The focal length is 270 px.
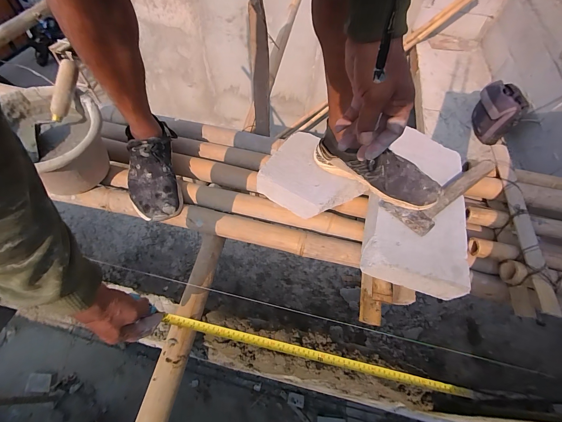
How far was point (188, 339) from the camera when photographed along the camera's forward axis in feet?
1.845

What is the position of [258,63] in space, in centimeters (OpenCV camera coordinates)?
(-5.8, -37.5, 67.9)

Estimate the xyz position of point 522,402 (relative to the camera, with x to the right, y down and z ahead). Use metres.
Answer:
(0.517, 0.409, 0.572)

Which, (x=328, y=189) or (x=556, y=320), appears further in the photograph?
(x=556, y=320)

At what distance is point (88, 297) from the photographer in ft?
1.185

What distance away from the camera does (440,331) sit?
1182 millimetres

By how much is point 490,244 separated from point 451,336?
31.05 inches

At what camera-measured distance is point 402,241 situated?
544 millimetres

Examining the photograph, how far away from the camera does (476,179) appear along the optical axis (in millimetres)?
622

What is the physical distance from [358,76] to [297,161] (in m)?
0.354

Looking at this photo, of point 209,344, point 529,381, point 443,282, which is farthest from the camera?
point 529,381

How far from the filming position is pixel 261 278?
4.265 ft

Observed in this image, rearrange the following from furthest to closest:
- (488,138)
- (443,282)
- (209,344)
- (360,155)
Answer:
(488,138), (209,344), (443,282), (360,155)

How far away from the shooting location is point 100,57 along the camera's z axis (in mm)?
471

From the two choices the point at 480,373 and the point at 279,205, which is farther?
the point at 480,373

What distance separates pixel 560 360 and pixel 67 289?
1.758m

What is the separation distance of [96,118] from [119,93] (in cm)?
9.8

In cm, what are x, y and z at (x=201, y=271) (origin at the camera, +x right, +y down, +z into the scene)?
(-19.1, 14.4, 63.7)

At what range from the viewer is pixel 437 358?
115.3 cm

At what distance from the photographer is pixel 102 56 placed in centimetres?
47.1

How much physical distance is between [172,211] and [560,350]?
1.685m

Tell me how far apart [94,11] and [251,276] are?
3.597 feet
